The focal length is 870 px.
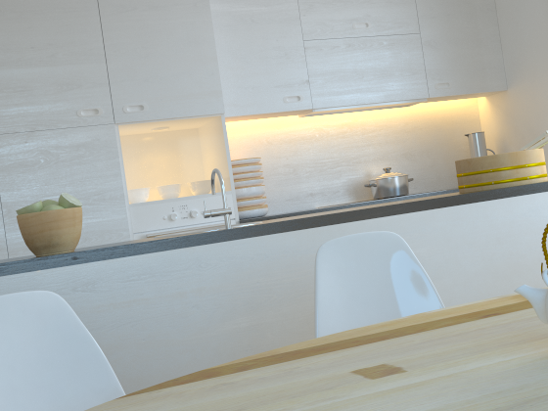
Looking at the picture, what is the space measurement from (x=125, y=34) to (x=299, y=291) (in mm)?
2234

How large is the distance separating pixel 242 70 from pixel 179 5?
1.78ft

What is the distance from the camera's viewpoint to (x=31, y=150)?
4.51 m

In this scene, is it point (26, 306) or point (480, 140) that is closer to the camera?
point (26, 306)

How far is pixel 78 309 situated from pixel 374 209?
1070 mm

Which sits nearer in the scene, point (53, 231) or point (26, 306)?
point (26, 306)

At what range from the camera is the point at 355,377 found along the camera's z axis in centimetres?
134

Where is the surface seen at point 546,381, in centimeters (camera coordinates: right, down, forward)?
(36, 23, 113)

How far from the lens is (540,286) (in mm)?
3325

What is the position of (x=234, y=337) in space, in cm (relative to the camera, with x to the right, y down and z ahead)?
(-13, 44, 294)

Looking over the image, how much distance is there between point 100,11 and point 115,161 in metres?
0.80

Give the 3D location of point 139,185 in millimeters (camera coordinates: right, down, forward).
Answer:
(-794, -121, 5251)

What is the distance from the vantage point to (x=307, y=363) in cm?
152

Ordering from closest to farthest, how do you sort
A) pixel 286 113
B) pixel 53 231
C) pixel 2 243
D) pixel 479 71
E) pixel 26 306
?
pixel 26 306, pixel 53 231, pixel 2 243, pixel 286 113, pixel 479 71

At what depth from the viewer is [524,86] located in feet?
17.9

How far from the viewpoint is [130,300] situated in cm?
284

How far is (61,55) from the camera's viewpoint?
180 inches

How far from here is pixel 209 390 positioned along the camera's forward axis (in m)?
1.42

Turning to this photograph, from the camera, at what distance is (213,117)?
193 inches

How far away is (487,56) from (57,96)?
9.05 ft

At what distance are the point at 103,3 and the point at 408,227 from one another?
7.68 ft

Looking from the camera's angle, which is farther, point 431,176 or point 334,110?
point 431,176

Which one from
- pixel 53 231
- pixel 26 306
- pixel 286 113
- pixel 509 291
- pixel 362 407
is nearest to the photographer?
pixel 362 407
